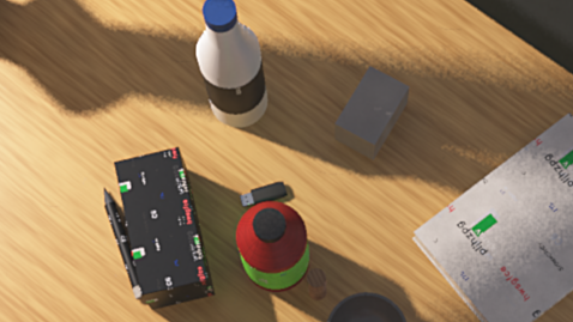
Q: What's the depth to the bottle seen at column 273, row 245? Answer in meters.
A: The range from the camera to the bottle seen at column 273, row 245 is 1.17 metres.
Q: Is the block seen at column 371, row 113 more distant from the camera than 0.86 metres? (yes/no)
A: yes
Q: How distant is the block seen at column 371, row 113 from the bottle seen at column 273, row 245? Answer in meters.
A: As the crow flies, the bottle seen at column 273, row 245 to the block seen at column 371, row 113 is 0.19 metres.
